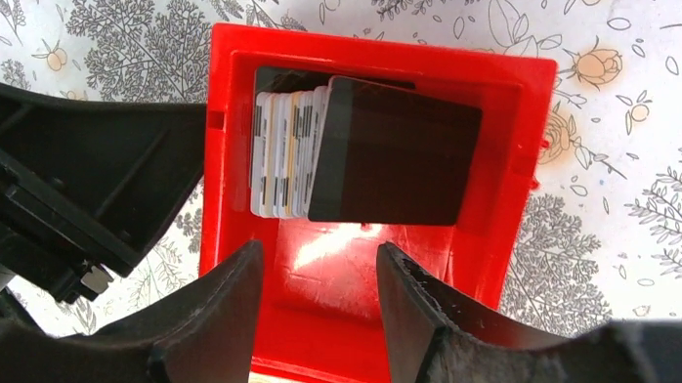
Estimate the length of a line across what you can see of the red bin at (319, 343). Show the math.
Actual size: about 12.2 cm
Opposite edges: (204, 200), (515, 236)
Apparent size = sqrt((515 - 204)^2 + (236 - 200)^2) = 313 px
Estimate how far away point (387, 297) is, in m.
0.124
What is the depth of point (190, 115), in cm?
17.7
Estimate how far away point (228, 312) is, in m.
0.095
